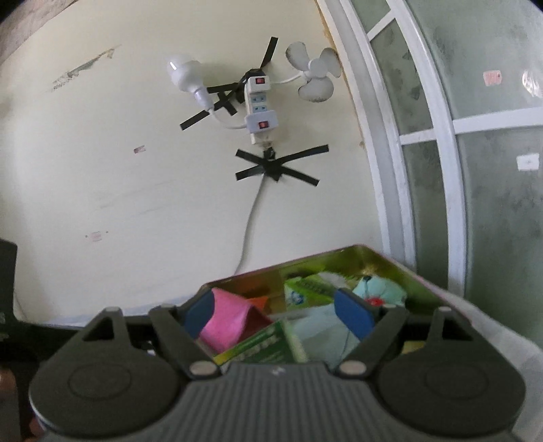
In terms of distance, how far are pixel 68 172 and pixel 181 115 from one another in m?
0.359

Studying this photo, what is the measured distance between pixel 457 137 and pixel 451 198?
0.107 m

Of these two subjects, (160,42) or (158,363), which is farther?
(160,42)

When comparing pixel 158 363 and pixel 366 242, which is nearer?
pixel 158 363

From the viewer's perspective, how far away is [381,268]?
1.257 ft

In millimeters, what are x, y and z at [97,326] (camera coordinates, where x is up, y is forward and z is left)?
(-30, 67, 62)

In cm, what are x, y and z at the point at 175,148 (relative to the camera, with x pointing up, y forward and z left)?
(21.4, 54.3, 24.2)

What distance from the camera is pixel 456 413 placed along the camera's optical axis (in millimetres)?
33

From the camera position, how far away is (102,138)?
1.635ft

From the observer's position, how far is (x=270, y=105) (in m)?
0.563

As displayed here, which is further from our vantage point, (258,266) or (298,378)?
(258,266)

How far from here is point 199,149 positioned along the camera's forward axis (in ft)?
1.815

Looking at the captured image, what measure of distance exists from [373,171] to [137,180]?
1.982ft

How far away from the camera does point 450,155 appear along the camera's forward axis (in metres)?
0.332

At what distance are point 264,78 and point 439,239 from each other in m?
0.540

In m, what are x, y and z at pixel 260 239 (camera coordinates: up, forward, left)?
(-0.003, 0.620, 0.040)

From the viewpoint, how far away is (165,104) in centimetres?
51.5

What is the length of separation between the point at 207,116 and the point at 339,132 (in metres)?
0.338

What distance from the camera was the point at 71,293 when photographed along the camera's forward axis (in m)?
0.552

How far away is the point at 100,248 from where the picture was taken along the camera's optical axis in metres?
0.547

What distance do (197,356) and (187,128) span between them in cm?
59.3
